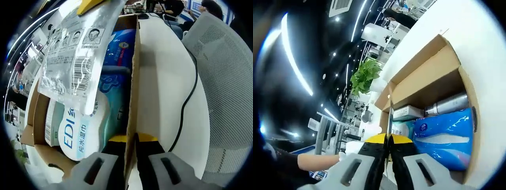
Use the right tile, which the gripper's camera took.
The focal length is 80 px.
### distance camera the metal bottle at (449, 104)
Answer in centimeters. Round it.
approximately 14 centimeters

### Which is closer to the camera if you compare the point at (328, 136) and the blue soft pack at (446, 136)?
the blue soft pack at (446, 136)

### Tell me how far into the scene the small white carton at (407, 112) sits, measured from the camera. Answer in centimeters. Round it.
approximately 21 centimeters

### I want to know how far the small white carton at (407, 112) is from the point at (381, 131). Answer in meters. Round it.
approximately 0.16 meters

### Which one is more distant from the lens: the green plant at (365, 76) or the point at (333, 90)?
the point at (333, 90)

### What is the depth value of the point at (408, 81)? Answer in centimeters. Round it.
approximately 28 centimeters

